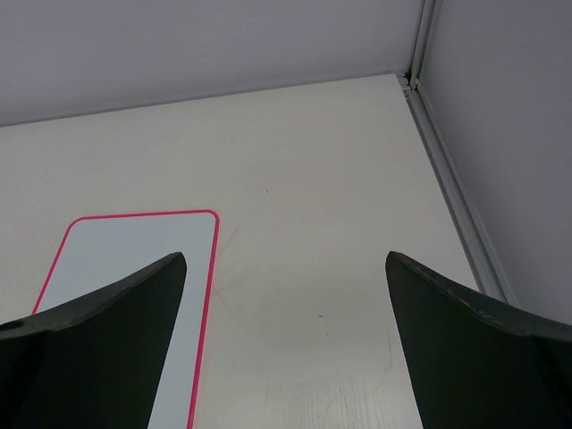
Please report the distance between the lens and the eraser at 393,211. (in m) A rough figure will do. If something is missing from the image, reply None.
None
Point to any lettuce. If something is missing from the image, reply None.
None
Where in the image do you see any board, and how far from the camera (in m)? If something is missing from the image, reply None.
134,259, 0.56 m
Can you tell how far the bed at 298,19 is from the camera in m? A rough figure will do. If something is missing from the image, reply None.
None
